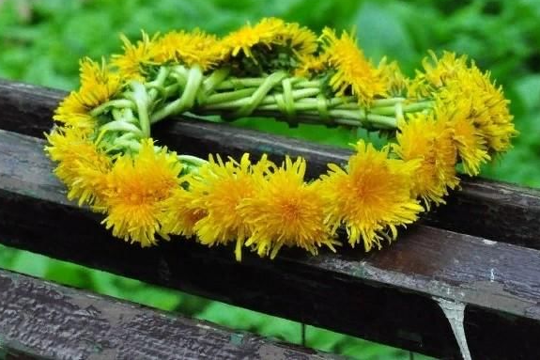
How far into the scene is the point at <345, 211>, counting from the camera? Use centimetres.
=> 60 cm
How far is the yellow dandelion flower at <371, 195> from me, looking through this camera? Use centimetres.
=> 60 cm
What's the depth of the point at <461, 86> in this frame? Use centimetres.
=> 66 cm
Tell me the distance from the viewpoint to the point at <479, 98>. Use centimetres.
=> 65 cm
If I'm looking through this camera, how far away is the point at <442, 117>? Use centimetres.
=> 64 cm
